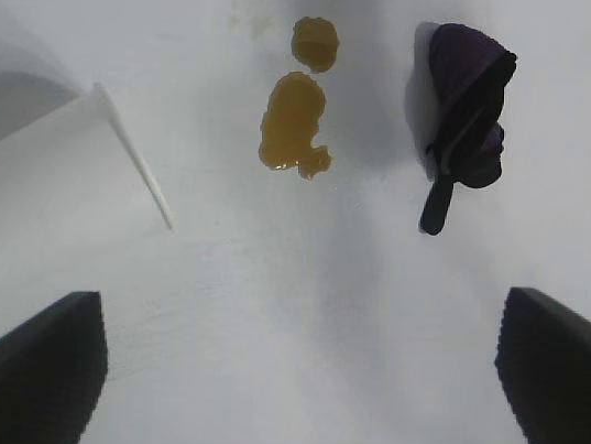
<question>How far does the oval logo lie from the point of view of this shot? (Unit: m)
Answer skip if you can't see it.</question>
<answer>skip</answer>
<question>what is distance of the white paper cup to the camera
(Unit: m)
Answer skip if you can't see it.</question>
<answer>0.244</answer>
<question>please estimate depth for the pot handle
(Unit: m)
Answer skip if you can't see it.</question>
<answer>skip</answer>
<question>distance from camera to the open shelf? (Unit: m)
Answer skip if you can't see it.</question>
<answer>skip</answer>
<question>At which pixel can you see the crumpled black rag, and how far away, in m? Answer skip if you can't see it.</question>
<answer>column 463, row 122, 0.315m</answer>
<question>What's the spatial distance between the point at column 271, row 131 and the point at column 232, row 163? (Unit: m)</question>
<answer>0.027</answer>
<question>Where in the image can you see an amber stain? Answer skip if you can't see it.</question>
<answer>column 293, row 122</answer>
